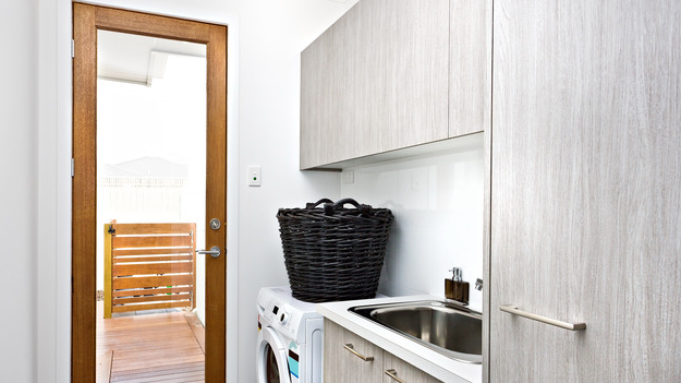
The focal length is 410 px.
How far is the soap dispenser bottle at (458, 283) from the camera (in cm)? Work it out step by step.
Opposite edges: (456, 267), (457, 302)
True size ≈ 14.5 cm
Size in pixels = √((457 - 456)² + (302 - 267)²) = 35 px
Distance from the camera = focal length × true size / size in pixels = 410 × 14.5 / 35 = 169.9 cm
